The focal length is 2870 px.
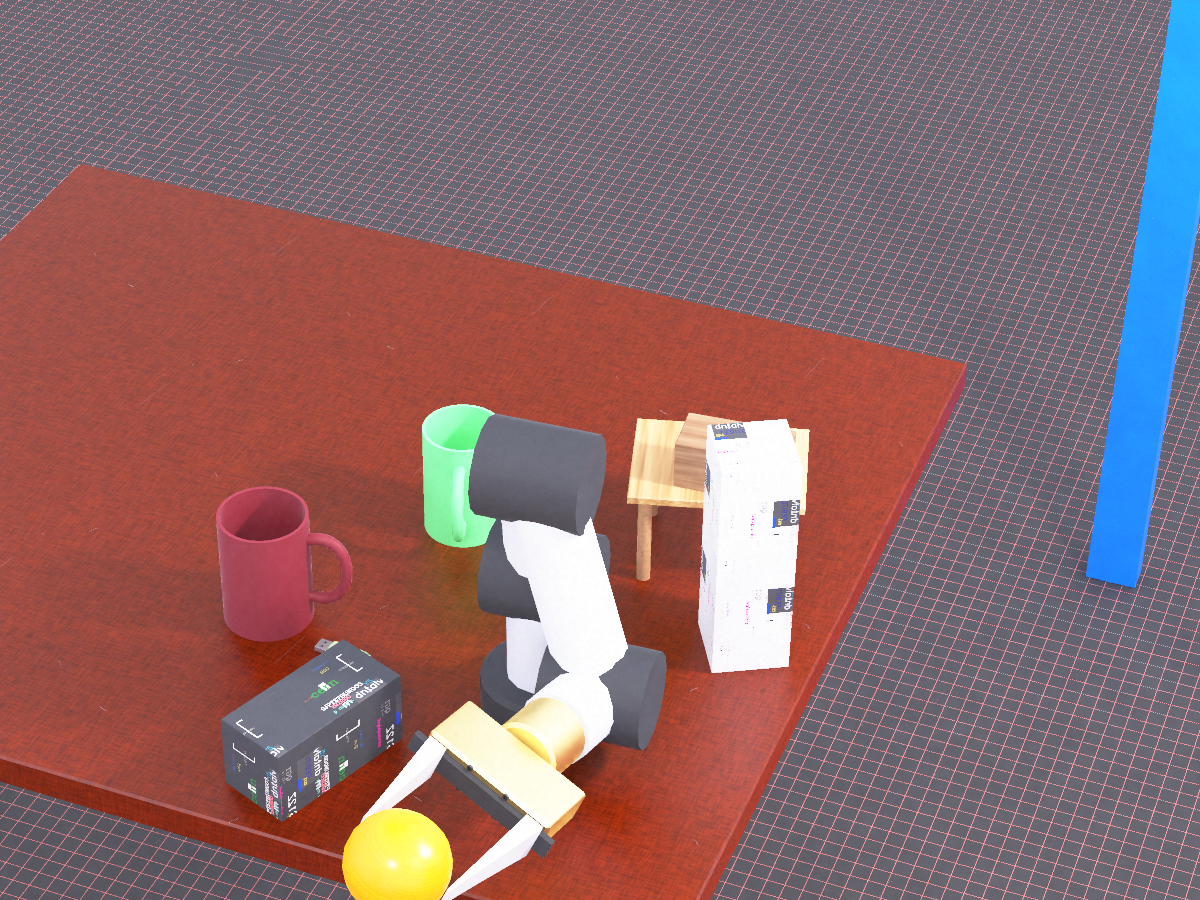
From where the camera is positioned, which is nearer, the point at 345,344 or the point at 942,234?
the point at 345,344

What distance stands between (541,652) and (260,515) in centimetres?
29.5

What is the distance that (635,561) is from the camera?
2.488 metres

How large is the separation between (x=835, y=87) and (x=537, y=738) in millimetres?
2694

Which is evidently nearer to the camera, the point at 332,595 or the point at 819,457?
the point at 332,595

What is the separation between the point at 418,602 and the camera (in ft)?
8.002

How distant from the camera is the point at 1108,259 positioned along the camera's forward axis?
4269 millimetres

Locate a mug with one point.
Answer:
(271, 564)

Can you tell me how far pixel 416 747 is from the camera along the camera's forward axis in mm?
2115

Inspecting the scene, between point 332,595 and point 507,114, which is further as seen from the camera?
point 507,114

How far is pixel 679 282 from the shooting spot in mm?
4200

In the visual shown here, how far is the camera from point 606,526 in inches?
99.49

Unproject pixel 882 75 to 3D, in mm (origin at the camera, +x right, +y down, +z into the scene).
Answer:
(463, -613, 4705)

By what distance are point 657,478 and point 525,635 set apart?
9.11 inches

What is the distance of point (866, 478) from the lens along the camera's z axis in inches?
101.93

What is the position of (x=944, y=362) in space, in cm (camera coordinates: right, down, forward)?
(32.8, -8.3, 273.8)

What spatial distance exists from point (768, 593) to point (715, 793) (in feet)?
0.576

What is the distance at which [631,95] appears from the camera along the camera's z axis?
182.66 inches
